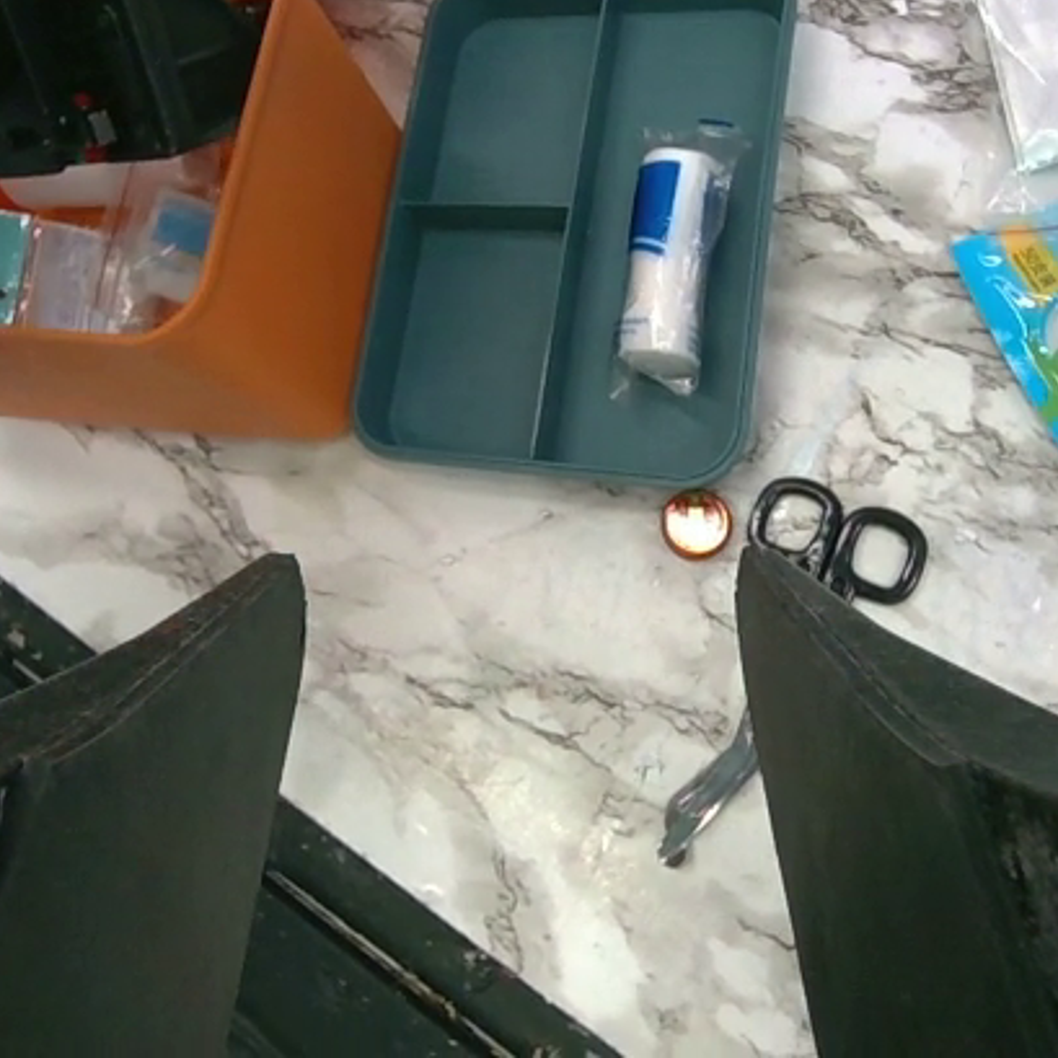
Comparing the white roll seen at [681, 177] and the tray seen at [547, 68], the more distant object is the tray.
Measured end to end, the white roll seen at [681, 177] is approximately eighty-eight millimetres.
The estimated width of the white roll seen at [681, 177] is twenty-seven millimetres.
